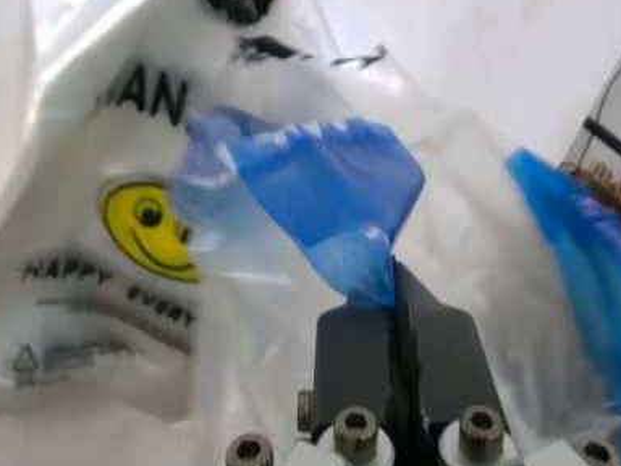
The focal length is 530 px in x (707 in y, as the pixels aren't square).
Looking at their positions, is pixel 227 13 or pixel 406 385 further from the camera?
pixel 227 13

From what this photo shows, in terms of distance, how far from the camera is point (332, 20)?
47.6 centimetres

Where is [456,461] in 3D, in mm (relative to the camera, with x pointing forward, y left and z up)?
(81, -24, -28)

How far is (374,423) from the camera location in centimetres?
8.6

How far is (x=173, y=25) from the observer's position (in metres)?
0.415

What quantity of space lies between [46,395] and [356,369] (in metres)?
0.456

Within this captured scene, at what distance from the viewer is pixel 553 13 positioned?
584mm

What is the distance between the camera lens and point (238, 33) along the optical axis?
0.431 m

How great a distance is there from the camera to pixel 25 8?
1.230 ft

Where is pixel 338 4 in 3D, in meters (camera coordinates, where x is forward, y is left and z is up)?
(0.472, -0.026, 0.149)

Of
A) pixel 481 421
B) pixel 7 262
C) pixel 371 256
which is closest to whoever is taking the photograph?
pixel 481 421

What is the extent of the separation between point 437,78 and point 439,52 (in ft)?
0.072

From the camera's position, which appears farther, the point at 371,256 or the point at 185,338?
the point at 185,338

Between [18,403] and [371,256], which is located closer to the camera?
[371,256]

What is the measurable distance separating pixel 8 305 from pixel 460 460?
17.26 inches

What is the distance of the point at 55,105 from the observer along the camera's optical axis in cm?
33.3

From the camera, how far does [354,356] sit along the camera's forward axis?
0.348ft

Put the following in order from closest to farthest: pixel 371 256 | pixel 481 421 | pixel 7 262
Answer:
pixel 481 421 < pixel 371 256 < pixel 7 262

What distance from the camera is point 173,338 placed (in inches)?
19.52

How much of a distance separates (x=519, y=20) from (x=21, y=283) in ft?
1.699

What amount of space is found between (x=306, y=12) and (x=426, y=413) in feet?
1.248

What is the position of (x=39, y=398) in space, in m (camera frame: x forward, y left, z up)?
(0.475, 0.241, -0.112)

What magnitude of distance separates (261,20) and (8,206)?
20.6cm
